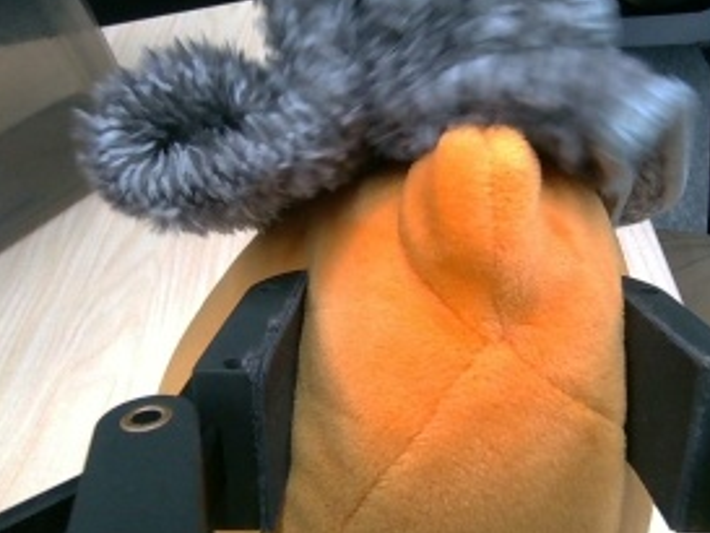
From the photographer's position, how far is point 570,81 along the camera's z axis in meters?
0.091

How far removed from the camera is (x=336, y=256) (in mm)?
89

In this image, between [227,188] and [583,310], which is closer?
[583,310]

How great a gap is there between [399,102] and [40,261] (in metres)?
0.281

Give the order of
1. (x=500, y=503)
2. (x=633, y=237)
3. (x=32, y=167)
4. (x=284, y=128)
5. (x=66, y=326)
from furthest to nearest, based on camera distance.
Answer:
(x=32, y=167) > (x=66, y=326) > (x=633, y=237) > (x=284, y=128) > (x=500, y=503)

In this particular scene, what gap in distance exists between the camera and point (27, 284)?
0.974 ft

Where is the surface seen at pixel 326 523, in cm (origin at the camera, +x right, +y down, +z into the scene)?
(-0.4, 3.5, 7.6)

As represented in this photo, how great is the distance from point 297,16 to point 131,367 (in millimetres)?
202

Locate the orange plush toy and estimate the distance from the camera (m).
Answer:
[461,393], 0.076 m

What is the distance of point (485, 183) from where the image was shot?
0.243 ft

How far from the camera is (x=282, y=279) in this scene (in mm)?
95

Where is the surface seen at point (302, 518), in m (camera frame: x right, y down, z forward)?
(-0.007, 0.035, 0.078)

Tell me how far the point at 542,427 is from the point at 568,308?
0.017m

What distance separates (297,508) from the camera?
0.261 feet

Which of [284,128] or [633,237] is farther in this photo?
[633,237]

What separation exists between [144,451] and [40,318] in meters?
0.252

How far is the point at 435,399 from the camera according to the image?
76mm

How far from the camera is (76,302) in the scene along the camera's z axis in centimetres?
28.0
